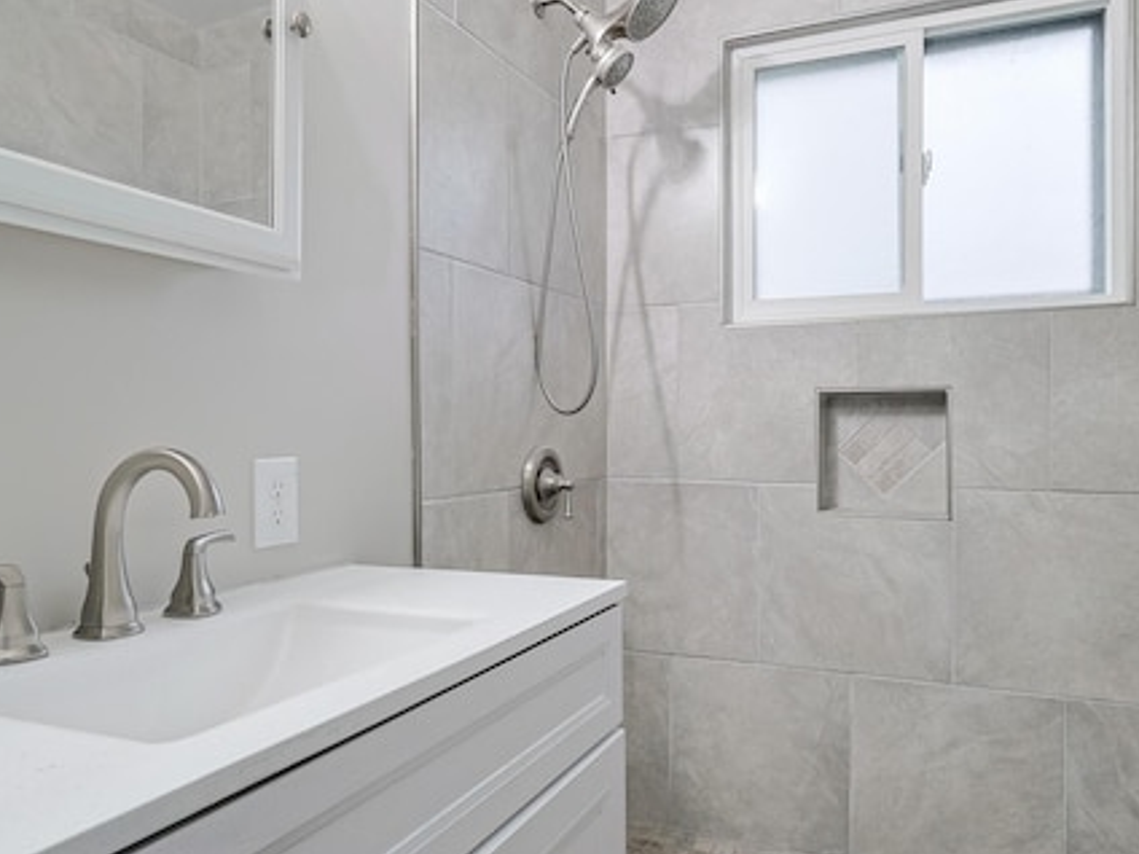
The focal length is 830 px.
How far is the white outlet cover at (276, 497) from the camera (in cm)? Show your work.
Endpoints: (276, 457), (276, 547)
Physical span ≈ 12.4 cm
Span in pixels = 547 - 457 = 90 px
Distance from the camera = focal length * physical span / span in pixels = 830 * 12.4 / 90 = 114.4 cm
